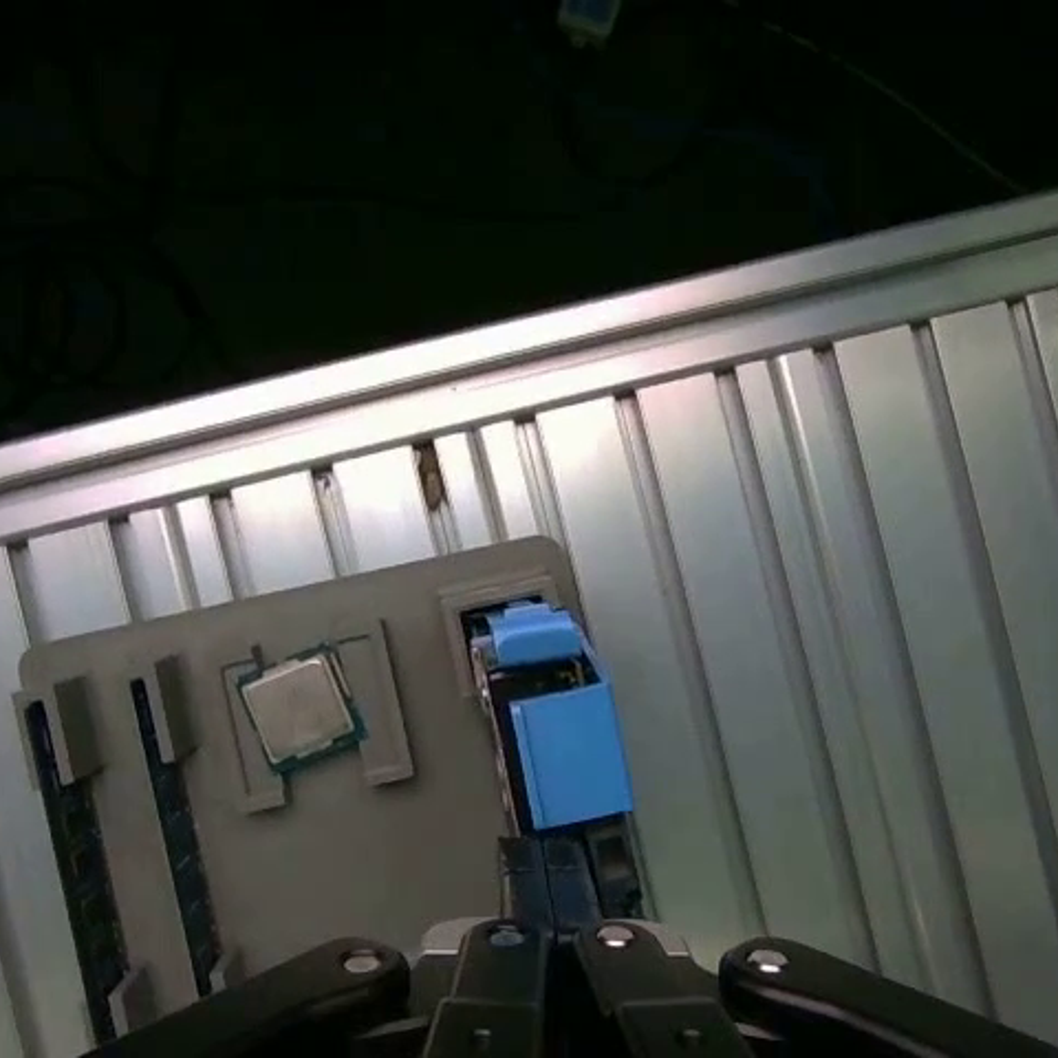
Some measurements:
Q: What's the depth of the processor chip at pixel (298,704) in this frame in mm?
A: The camera sees the processor chip at pixel (298,704) at a depth of 311 mm.
Q: Not the length, the width: how wide is the processor chip at pixel (298,704) in mm?
A: The processor chip at pixel (298,704) measures 35 mm across.
